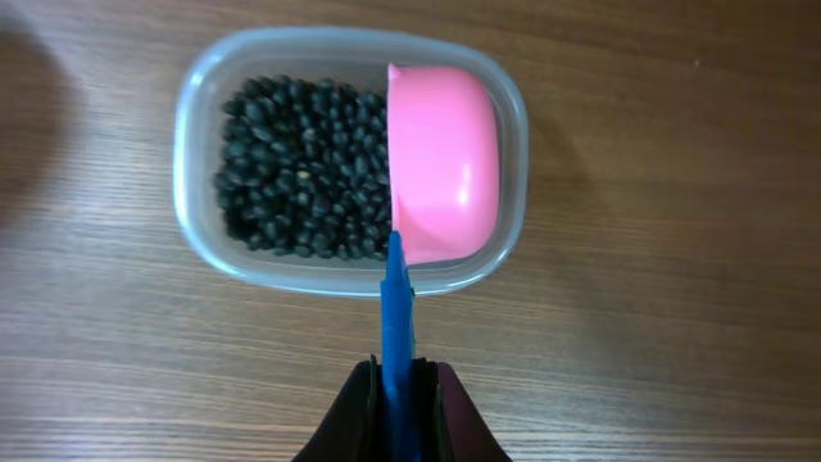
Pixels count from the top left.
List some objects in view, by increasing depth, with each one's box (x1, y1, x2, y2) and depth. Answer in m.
black bean: [222, 100, 244, 117], 0.196 m
black bean: [244, 78, 263, 98], 0.196 m
clear plastic container: [173, 27, 529, 298], 0.197 m
black bean: [245, 101, 264, 123], 0.199 m
black bean: [251, 126, 275, 142], 0.202 m
black bean: [276, 171, 296, 194], 0.211 m
black bean: [312, 232, 331, 250], 0.212 m
black bean: [312, 196, 331, 217], 0.216 m

